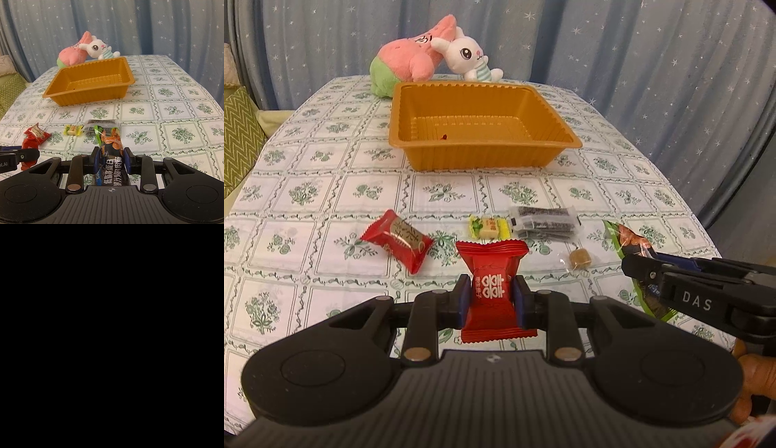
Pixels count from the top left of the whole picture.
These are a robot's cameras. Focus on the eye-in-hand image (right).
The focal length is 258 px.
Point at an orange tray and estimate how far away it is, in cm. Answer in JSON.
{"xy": [479, 129], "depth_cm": 44.9}
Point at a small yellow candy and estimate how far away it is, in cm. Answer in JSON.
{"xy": [488, 226], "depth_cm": 28.7}
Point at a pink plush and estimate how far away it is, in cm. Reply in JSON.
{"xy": [407, 67], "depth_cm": 44.1}
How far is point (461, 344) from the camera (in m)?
0.20
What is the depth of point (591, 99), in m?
0.87
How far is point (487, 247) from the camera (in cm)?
15.1
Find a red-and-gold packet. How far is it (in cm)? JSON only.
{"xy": [397, 240], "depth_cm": 23.0}
